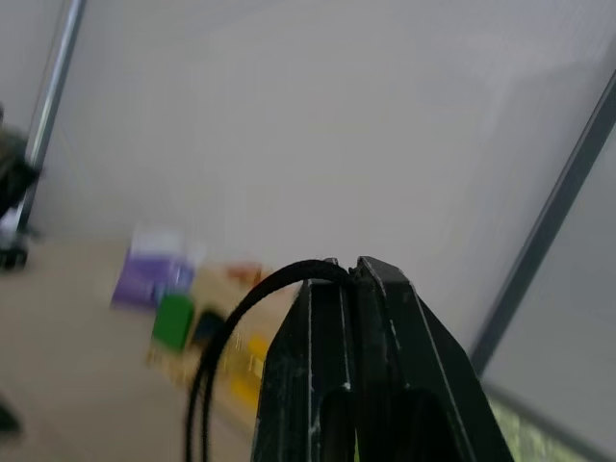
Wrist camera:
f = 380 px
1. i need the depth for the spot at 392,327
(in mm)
That's 66 mm.
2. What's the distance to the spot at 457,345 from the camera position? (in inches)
Maybe 2.6 in.
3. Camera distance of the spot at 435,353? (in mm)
The camera is 64 mm from the spot at 435,353.
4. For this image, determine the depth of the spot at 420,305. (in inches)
Close to 2.8 in.
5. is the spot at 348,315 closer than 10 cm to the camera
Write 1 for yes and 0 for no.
1
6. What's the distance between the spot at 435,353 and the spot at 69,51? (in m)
Roughly 1.114 m in a straight line.
